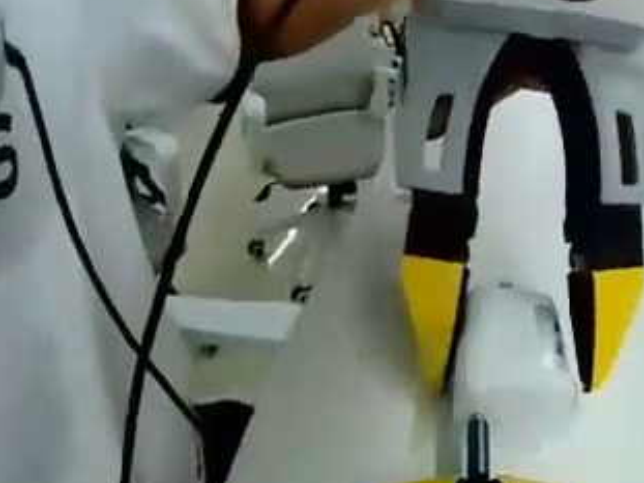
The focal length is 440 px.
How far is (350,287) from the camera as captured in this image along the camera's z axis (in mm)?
214

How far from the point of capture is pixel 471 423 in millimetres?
120

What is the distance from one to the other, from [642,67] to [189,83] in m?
0.29

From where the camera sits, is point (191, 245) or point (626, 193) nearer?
point (626, 193)

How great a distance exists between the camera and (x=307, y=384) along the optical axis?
166 millimetres

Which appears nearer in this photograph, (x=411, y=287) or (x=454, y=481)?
(x=454, y=481)

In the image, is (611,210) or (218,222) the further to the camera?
(218,222)

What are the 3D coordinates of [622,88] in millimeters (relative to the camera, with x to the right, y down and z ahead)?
(98, -58, 119)

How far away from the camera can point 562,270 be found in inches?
8.26

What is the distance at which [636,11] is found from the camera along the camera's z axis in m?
0.09

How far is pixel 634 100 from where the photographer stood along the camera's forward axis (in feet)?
0.39

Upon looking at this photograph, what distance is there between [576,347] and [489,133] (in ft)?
1.03

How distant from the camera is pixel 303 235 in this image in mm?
1585

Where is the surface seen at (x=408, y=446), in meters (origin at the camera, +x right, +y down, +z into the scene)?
(0.027, 0.070, 0.136)

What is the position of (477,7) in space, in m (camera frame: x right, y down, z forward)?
(0.040, -0.071, 0.112)

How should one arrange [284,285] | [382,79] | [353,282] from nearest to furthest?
[353,282] → [284,285] → [382,79]

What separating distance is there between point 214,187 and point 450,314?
2.02 m

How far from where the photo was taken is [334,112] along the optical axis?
5.039 ft

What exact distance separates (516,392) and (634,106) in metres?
0.11

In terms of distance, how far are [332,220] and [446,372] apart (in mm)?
1471

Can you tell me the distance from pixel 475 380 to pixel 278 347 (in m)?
0.31

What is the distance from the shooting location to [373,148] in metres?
1.26

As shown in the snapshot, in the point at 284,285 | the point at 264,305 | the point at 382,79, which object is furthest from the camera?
the point at 382,79
